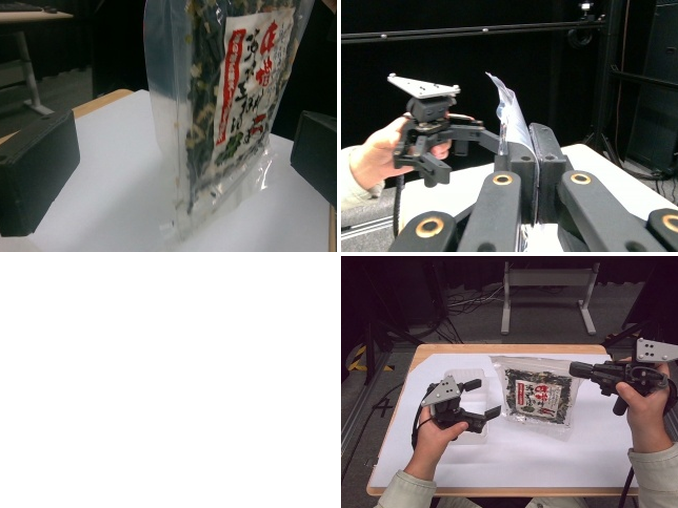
The camera sees the point at x=60, y=228 at a depth of 0.29 metres.
The point at x=119, y=22 is at a depth of 1.27 metres.
From where the picture was taken, the point at x=86, y=196 is about 0.34 metres away.
The estimated depth of the point at x=167, y=223 from the camera is 0.31 metres.
The depth of the point at x=13, y=65 is 1.56 metres.
